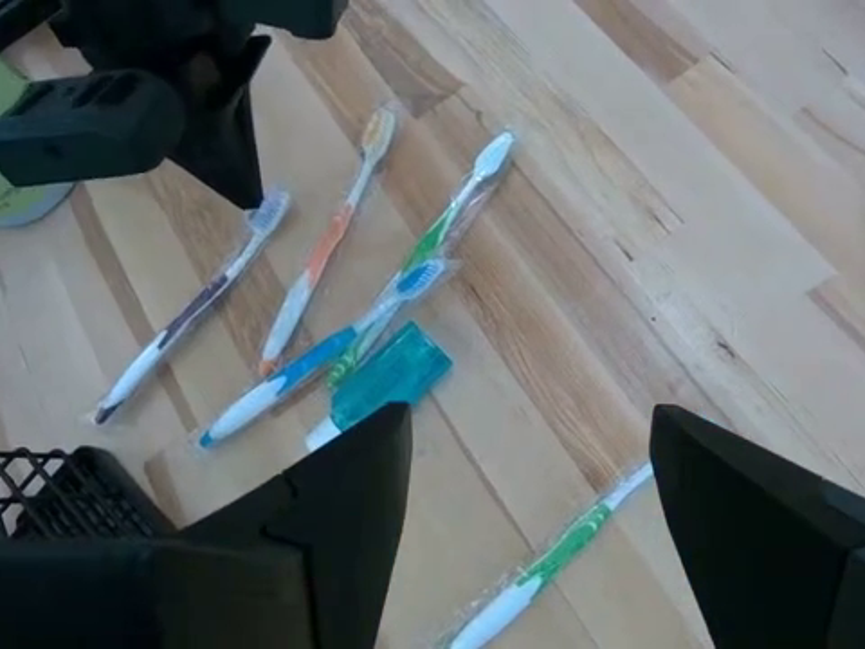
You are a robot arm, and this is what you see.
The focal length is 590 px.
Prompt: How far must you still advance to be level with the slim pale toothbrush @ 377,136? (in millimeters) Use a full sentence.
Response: The approach-axis offset between the TCP and the slim pale toothbrush @ 377,136 is 311 millimeters.

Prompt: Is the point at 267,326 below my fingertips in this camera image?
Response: No.

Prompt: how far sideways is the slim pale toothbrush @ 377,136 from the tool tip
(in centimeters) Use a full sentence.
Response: Lining my fingers up with the slim pale toothbrush @ 377,136 takes a sideways move of 7.7 centimeters left.

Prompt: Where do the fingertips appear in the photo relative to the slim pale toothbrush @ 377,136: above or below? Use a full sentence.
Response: In the photo, the fingertips are below the slim pale toothbrush @ 377,136.

